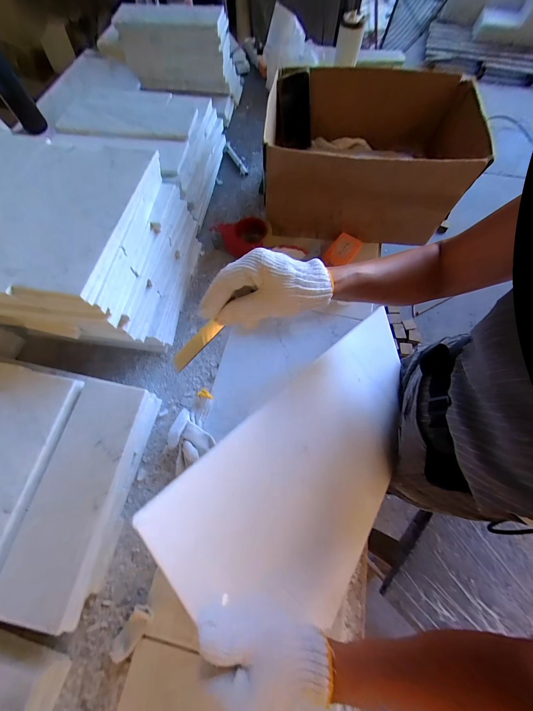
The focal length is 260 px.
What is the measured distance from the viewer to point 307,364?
1.799ft

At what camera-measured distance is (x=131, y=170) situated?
0.428 meters

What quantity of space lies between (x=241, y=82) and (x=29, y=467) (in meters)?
1.154

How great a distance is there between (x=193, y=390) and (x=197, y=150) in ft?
1.826

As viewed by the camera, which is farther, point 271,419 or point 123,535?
point 123,535

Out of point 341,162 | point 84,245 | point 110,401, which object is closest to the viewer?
point 84,245

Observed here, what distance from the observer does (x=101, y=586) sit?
0.416 m

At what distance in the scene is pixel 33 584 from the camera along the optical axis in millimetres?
327

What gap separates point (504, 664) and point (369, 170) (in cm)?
67.1

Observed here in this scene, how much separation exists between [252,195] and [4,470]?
0.785 m

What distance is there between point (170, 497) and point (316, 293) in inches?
9.30

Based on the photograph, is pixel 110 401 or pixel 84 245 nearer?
pixel 84 245

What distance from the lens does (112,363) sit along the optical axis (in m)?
0.555

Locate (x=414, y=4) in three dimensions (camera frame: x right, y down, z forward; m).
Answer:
(0.882, -2.094, 1.524)

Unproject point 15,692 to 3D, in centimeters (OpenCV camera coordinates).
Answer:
(-31.0, 41.5, 31.5)

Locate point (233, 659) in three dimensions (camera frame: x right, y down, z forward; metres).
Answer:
(-0.028, 0.256, 0.215)

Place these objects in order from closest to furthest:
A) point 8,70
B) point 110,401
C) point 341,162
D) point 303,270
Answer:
point 303,270
point 110,401
point 341,162
point 8,70

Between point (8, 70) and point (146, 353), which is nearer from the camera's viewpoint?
point (146, 353)

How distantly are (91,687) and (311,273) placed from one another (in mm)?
659

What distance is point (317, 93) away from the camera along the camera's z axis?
1.878 feet

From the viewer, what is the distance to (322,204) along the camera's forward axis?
1.765 feet

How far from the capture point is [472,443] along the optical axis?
10.57 inches

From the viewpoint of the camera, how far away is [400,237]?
2.019ft
